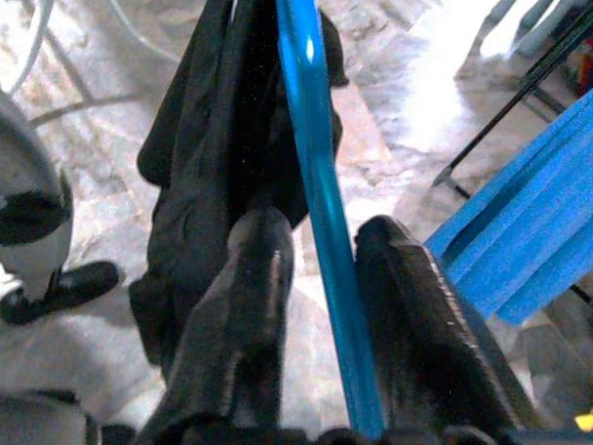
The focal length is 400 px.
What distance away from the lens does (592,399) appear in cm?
89.1

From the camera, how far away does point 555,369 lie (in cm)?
90.2

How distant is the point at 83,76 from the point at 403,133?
84.9 cm

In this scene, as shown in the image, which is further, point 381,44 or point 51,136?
point 381,44

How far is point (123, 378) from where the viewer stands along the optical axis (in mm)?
657

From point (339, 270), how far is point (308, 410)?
715 mm

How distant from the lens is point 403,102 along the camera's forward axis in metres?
1.206

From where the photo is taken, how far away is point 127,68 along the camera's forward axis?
985 mm

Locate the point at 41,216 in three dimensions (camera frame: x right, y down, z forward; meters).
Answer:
(-0.266, -0.006, 0.408)

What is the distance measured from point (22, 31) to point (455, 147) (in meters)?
1.191

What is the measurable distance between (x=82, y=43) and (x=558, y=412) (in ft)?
4.649

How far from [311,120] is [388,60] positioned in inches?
52.63

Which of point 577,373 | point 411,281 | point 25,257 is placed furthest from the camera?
point 577,373

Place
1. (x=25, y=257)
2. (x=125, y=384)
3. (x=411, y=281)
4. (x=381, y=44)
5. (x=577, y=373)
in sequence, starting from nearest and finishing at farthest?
1. (x=411, y=281)
2. (x=25, y=257)
3. (x=125, y=384)
4. (x=577, y=373)
5. (x=381, y=44)

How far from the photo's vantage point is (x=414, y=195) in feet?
3.371

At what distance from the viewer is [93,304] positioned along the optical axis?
2.287 ft

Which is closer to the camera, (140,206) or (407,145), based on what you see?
(140,206)

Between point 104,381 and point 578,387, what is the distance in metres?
0.998

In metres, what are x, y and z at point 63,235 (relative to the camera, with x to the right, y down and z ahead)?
(-0.280, 0.016, 0.472)

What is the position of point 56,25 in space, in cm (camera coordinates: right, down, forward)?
(-61.1, -50.0, 99.3)

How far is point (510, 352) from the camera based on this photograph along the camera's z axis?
89.3 cm

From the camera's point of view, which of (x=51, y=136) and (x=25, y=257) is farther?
(x=51, y=136)

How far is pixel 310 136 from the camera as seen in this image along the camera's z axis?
0.098 m
